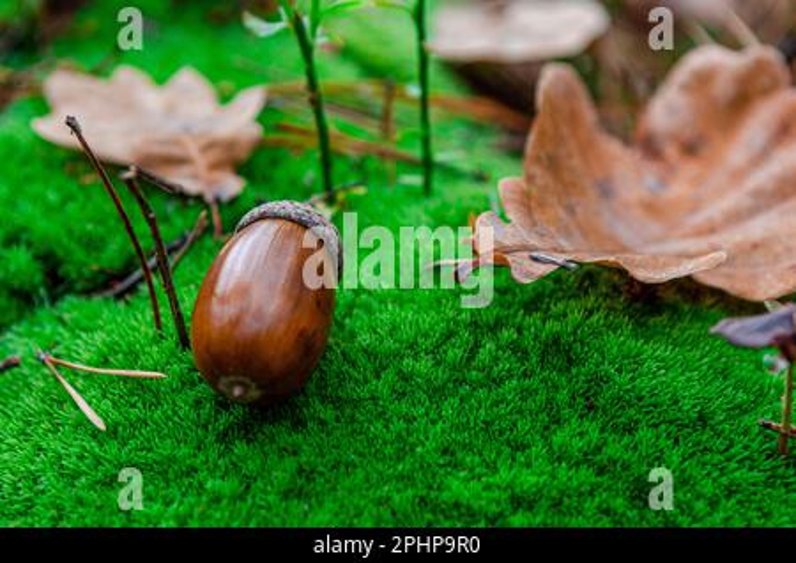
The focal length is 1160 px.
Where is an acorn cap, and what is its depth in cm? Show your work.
Position in the image: (303, 220)
Opposite edges: (255, 208), (342, 245)
Apparent span = √((342 − 255)² + (245 − 208)²) = 95 px
Real span ≈ 1.3 cm
Distance from the camera = focal length × real span ÷ apparent span = 1160 × 1.3 ÷ 95 = 15.9 cm
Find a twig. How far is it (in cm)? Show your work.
Position in the image: (434, 100)
Opposite edges: (269, 85), (529, 117)
Apparent span = √((529 − 269)² + (117 − 85)²) = 262 px
Real span ≈ 5.7 cm
Distance from the camera = focal length × real span ÷ apparent span = 1160 × 5.7 ÷ 262 = 25.2 cm
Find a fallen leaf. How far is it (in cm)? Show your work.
Position in the image: (158, 126)
Opposite edges: (46, 98), (253, 147)
Apparent span = √((253 − 46)² + (147 − 98)²) = 213 px
Real span ≈ 3.9 cm
Distance from the camera = focal length × real span ÷ apparent span = 1160 × 3.9 ÷ 213 = 21.2 cm
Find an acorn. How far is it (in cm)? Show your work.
Position in the image: (267, 305)
Opposite edges: (234, 401), (301, 204)
Apparent span = √((301 − 234)² + (401 − 204)²) = 208 px
Real span ≈ 2.8 cm
Distance from the camera = focal length × real span ÷ apparent span = 1160 × 2.8 ÷ 208 = 15.6 cm
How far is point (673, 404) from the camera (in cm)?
16.2
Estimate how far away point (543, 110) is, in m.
0.194
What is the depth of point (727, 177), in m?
0.206
